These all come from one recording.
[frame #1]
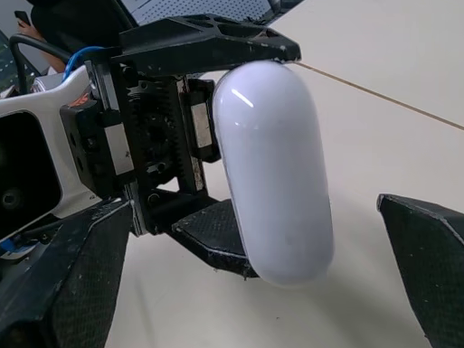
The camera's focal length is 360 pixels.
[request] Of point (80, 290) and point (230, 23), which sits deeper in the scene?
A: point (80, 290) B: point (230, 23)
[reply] B
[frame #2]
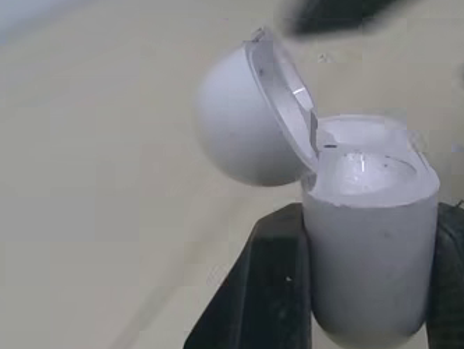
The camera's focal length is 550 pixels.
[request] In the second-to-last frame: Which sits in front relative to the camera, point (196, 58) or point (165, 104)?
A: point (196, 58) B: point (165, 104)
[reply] A
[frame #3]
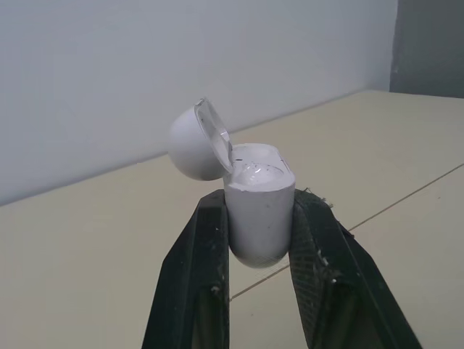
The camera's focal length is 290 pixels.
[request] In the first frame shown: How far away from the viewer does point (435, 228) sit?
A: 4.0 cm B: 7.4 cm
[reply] B
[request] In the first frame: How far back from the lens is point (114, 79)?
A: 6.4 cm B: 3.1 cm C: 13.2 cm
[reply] C
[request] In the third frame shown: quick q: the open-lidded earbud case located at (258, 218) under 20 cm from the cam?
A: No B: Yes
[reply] B
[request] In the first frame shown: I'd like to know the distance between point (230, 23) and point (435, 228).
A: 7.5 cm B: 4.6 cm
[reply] A
